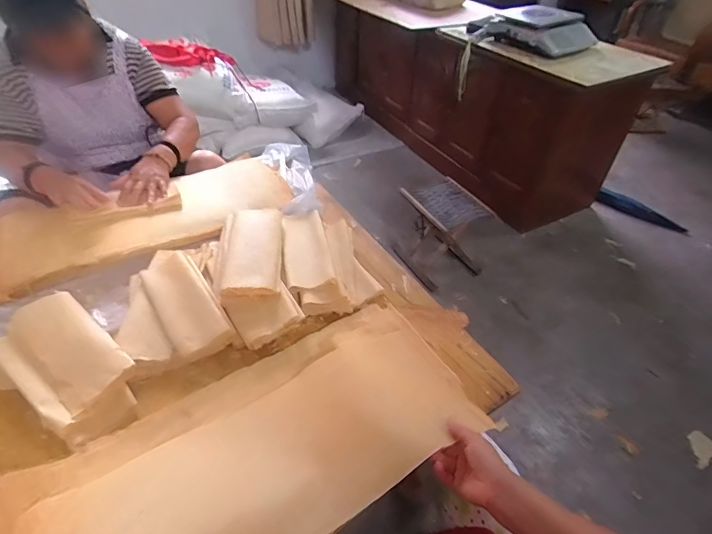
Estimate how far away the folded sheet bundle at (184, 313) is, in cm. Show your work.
Opposite edges: (157, 252), (215, 353)
True span ≈ 23.9 cm
Span in the image = sqrt((215 - 157)^2 + (353 - 252)^2) = 116 px
Focal length ≈ 410 px
Distance from the camera = focal length * true span / span in the image = 410 * 23.9 / 116 = 84.5 cm
